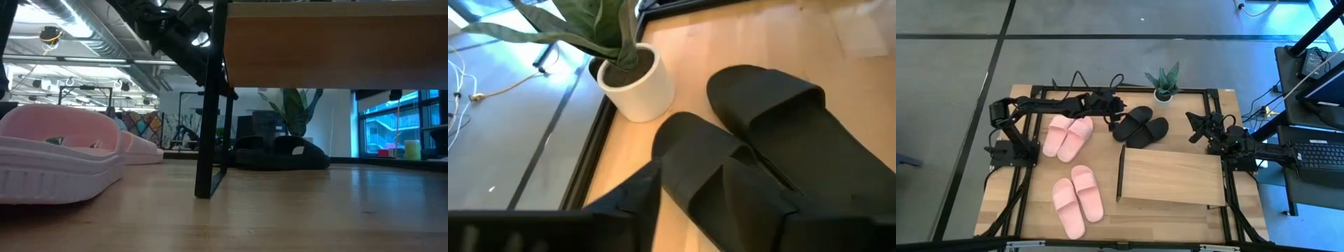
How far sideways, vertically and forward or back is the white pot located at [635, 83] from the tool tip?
61 millimeters left / 9 millimeters up / 198 millimeters forward

